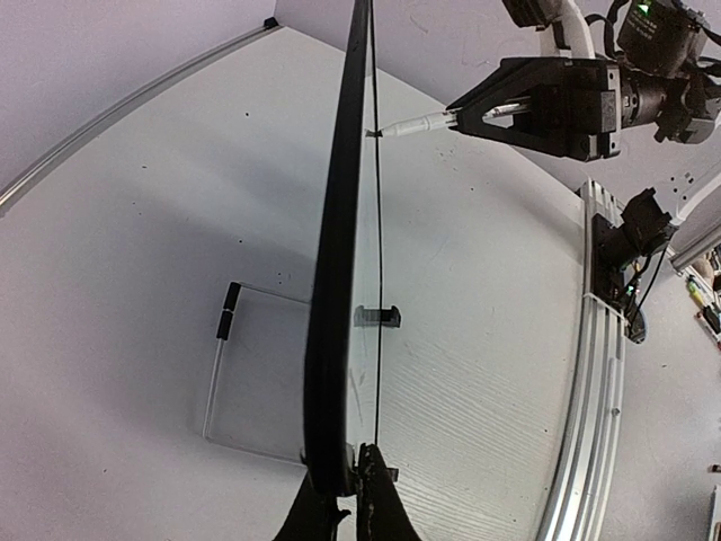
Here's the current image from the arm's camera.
Input: Identify whichever of pixel (389, 122) and pixel (534, 422) lies farther from the camera.
Output: Farther: pixel (389, 122)
Input: Could you estimate how far pixel (338, 216) is from the camera?
Output: Around 6.5 centimeters.
Input: what depth is pixel (534, 504) at
Output: Approximately 32.8 centimeters.
Input: Looking at this photo, would you say pixel (514, 460) is nearer to the camera than pixel (606, 325)? (yes/no)
Output: Yes
Input: Guess how far pixel (588, 496) is from the lens.
Output: About 33.4 centimeters from the camera.
Input: Could you tell me how far apart pixel (588, 496) and pixel (514, 460) really are?
Output: Just about 12.3 centimeters.
